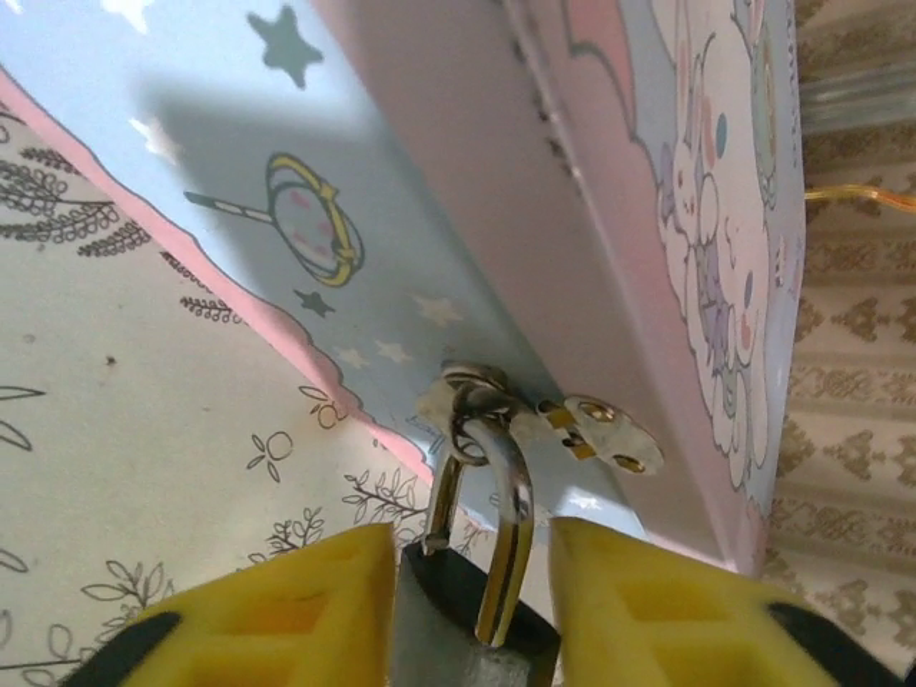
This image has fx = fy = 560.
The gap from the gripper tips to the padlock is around 1.4 centimetres.
